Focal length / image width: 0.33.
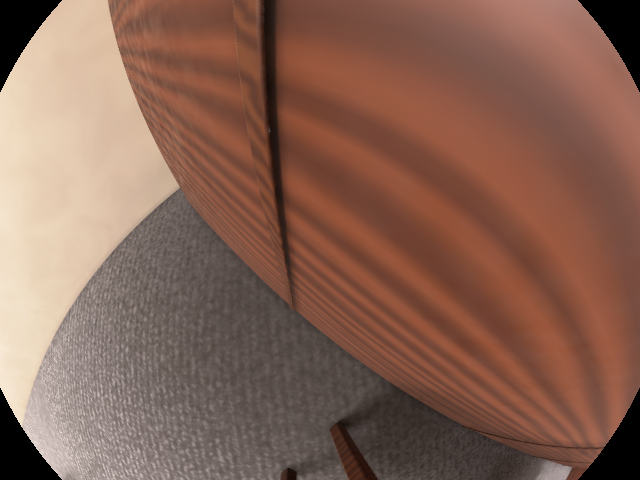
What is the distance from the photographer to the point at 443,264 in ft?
0.474

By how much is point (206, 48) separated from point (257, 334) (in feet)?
3.391

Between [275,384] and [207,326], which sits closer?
[275,384]

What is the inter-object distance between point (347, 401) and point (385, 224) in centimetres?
99.7

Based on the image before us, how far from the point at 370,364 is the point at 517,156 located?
90.1 centimetres

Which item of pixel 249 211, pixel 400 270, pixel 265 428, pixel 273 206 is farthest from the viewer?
pixel 265 428

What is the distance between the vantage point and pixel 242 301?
38.77 inches

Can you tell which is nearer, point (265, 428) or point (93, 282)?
point (265, 428)

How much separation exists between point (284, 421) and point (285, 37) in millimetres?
1164

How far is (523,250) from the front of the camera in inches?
3.34

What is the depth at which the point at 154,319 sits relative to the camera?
0.865 meters

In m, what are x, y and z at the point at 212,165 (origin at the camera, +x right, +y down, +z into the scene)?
(-0.207, -0.144, 0.356)

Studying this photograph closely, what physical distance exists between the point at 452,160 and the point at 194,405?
125.3 cm

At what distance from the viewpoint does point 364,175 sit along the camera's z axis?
5.60 inches

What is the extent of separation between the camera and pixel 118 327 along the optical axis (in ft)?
2.589

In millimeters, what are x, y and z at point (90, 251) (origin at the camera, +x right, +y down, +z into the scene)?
(-1544, 77, 821)

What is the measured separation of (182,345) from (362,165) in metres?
1.168

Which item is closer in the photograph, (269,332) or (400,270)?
(400,270)

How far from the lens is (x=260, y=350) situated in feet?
2.889

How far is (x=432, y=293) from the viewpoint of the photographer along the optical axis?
0.178 m

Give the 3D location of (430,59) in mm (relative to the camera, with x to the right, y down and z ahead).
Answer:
(49, -80, 60)

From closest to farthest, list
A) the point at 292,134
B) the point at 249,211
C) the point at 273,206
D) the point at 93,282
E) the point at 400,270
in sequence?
the point at 292,134 < the point at 400,270 < the point at 273,206 < the point at 249,211 < the point at 93,282

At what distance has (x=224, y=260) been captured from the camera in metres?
1.078
